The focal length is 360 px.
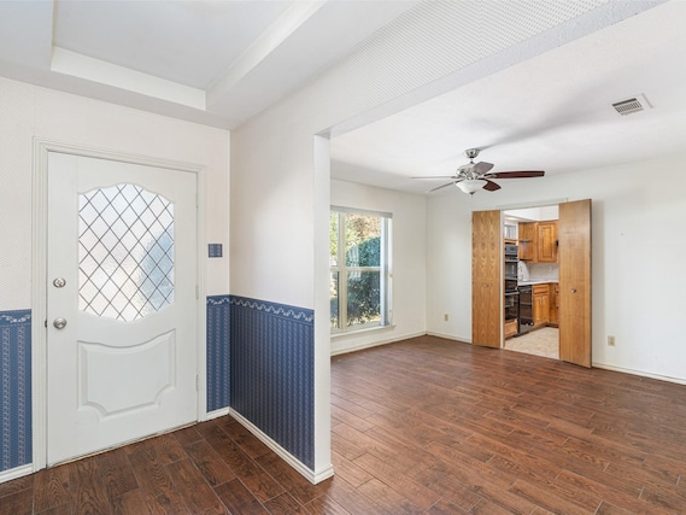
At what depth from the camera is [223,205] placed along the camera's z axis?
309 cm

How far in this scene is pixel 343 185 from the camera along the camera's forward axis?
5008 mm

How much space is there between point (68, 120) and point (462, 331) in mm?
5378

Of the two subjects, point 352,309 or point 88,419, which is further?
point 352,309

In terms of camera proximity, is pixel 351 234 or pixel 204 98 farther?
pixel 351 234

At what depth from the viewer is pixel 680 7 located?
4.99ft

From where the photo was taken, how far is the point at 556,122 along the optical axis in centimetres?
281

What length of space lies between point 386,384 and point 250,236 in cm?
216

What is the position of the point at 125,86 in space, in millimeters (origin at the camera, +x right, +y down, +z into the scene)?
(-1402, -1109, 2393)

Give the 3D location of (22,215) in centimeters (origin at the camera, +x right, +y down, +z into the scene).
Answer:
(-196, -26, 229)

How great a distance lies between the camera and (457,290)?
576 centimetres

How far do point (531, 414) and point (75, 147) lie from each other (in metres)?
4.00

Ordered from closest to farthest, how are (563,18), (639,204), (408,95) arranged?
(563,18) < (408,95) < (639,204)

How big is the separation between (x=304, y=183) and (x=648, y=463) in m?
2.85

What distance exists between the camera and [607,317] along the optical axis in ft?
13.8

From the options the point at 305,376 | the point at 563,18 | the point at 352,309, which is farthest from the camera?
the point at 352,309

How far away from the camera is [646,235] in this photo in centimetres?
392

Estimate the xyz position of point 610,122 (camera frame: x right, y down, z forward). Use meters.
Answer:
(2.14, -1.08, 2.78)

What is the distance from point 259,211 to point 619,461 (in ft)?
9.79

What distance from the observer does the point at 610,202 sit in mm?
4181

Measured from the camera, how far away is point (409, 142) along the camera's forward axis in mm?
3384

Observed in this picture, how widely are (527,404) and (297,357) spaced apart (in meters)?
2.28

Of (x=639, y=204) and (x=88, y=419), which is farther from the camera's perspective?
(x=639, y=204)
